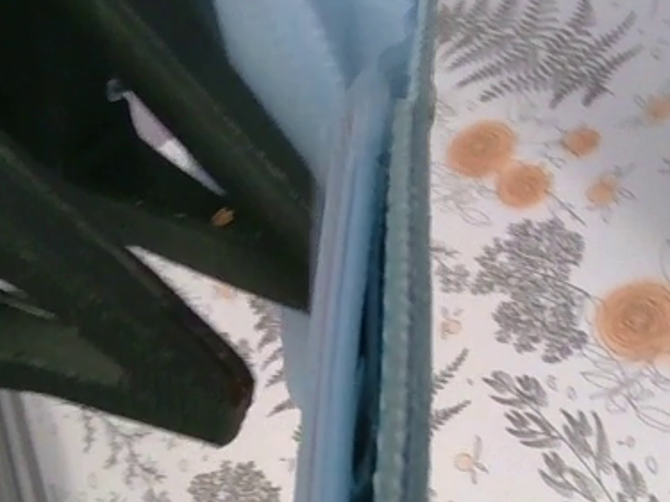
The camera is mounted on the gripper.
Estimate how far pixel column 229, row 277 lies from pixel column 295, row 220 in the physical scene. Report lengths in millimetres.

23 mm

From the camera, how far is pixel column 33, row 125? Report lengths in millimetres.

134 mm

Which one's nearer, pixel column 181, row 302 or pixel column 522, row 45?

Pixel column 181, row 302

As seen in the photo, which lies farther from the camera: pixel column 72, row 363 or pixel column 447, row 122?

Pixel column 447, row 122

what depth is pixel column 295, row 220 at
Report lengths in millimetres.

109 mm

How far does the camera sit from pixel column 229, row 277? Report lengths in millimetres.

126 mm

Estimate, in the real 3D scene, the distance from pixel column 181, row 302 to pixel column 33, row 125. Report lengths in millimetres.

61 mm

